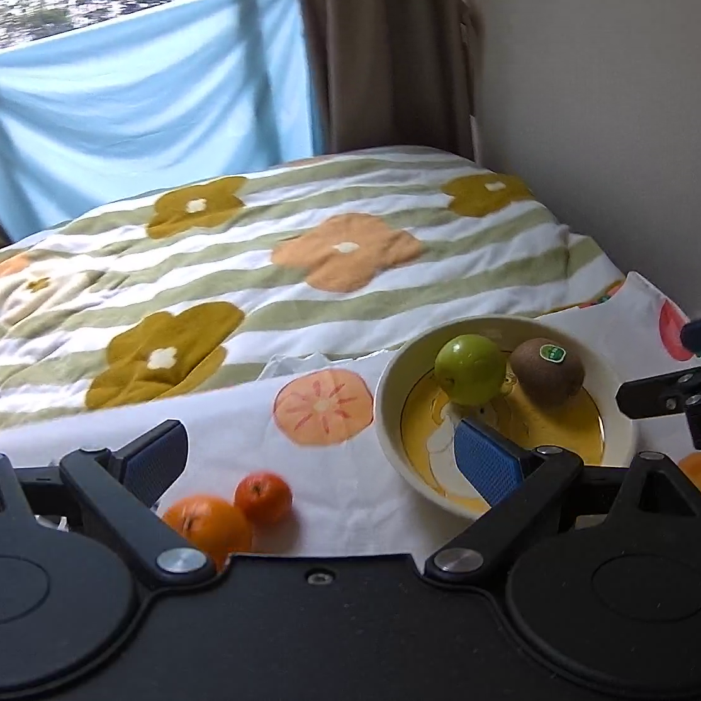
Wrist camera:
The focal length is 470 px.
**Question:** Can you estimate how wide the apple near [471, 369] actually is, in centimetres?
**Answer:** 5.4 centimetres

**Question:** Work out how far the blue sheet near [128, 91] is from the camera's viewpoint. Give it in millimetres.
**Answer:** 1328 millimetres

